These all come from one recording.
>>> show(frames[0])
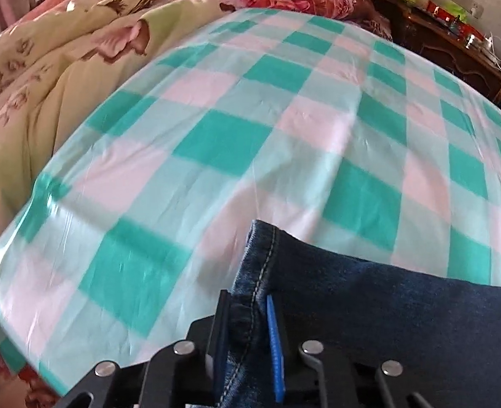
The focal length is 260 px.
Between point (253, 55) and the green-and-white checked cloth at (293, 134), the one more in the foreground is the green-and-white checked cloth at (293, 134).
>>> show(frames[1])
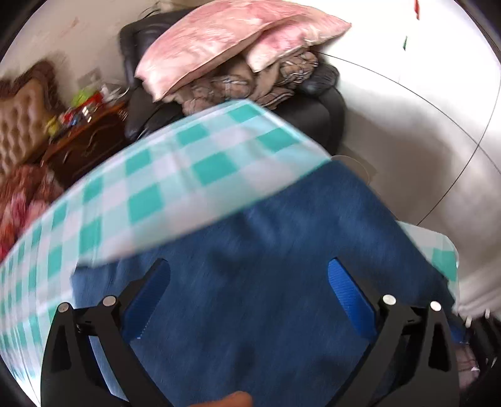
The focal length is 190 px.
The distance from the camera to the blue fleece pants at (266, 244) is 14.7 cm.
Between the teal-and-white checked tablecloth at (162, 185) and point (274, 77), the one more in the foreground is the teal-and-white checked tablecloth at (162, 185).
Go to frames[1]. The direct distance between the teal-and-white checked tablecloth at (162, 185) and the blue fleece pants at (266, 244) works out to 18.6 cm.
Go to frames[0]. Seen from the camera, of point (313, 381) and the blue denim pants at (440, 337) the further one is the blue denim pants at (440, 337).
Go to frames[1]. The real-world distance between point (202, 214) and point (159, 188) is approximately 8.7 cm.
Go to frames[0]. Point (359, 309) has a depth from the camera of 12.6 cm.
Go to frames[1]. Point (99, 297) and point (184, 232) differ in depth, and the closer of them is point (99, 297).
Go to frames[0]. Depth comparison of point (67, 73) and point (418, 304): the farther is point (67, 73).
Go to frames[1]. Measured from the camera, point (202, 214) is 22.0 cm away.
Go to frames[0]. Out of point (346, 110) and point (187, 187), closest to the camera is point (187, 187).
